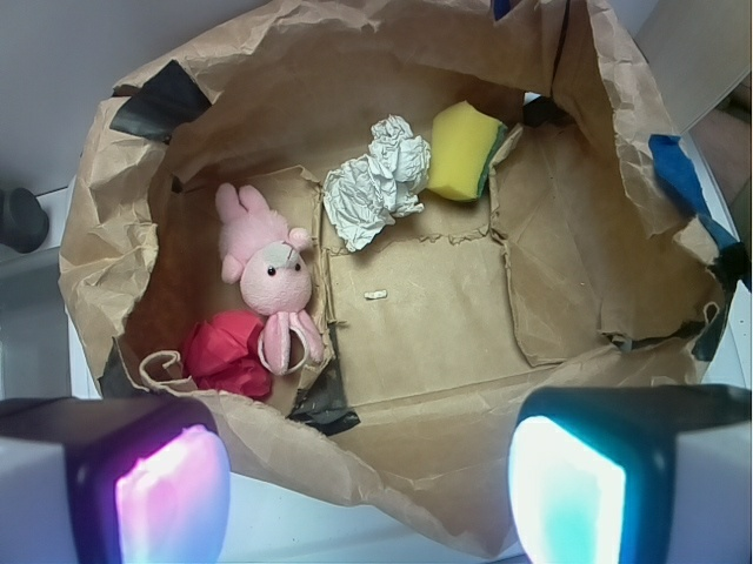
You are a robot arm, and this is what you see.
(1) Sorting the image centre and the brown paper bag at [515, 288] by x descending, which comes first, the object or the centre?
Solution: the object
(2) An instruction says 'move ___ from the pink plush bunny to reach the sponge' in the camera's view. Which word would make it wrong, left or right?
Solution: left
(3) Moving the pink plush bunny only sideways to close the gap with the sponge, does it go left or right?
Solution: right
(4) Zoomed in at the top of this image and scrolling down, which of the sponge or the pink plush bunny comes into view first?
Solution: the sponge
(5) Trimming the picture strip by strip from its top, does the sponge survive longer than the pink plush bunny?
Solution: no
